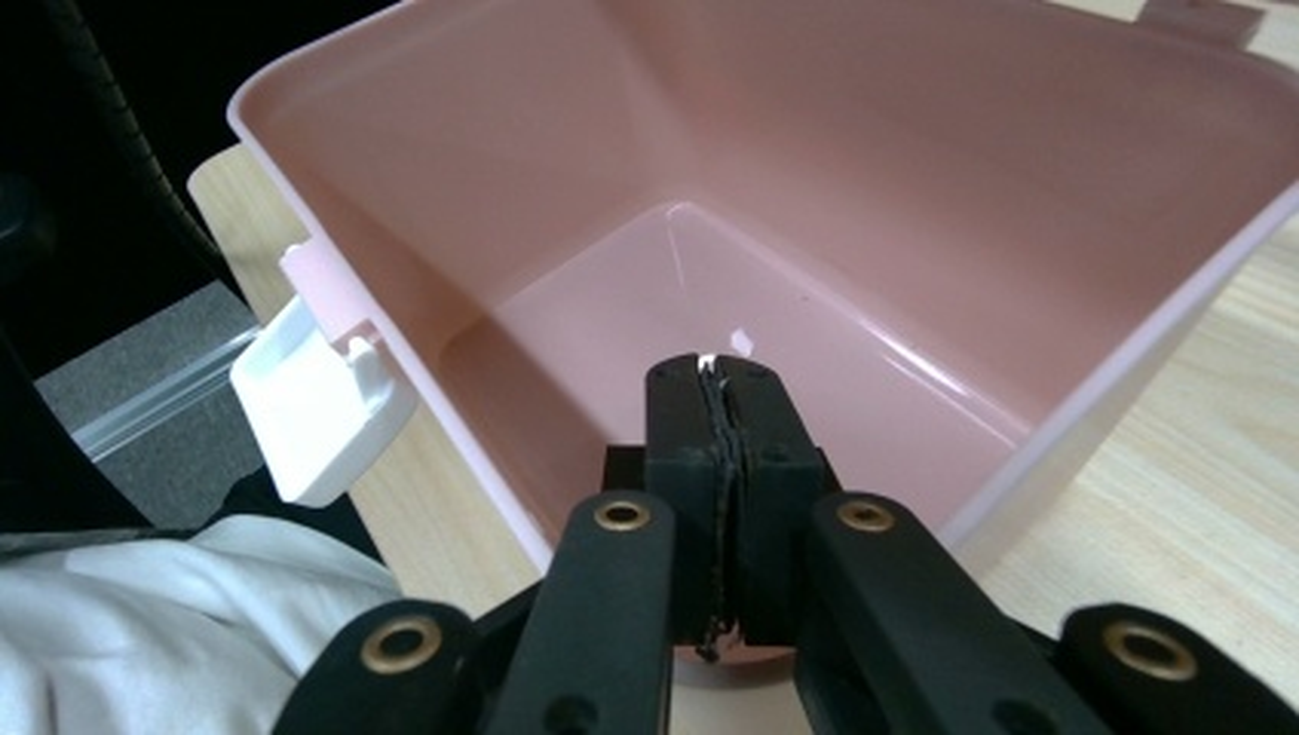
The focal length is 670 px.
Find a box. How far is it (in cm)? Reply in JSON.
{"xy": [932, 200], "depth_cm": 20.8}
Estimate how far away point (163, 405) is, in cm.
118.7
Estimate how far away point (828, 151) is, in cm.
23.6
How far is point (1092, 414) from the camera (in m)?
0.085
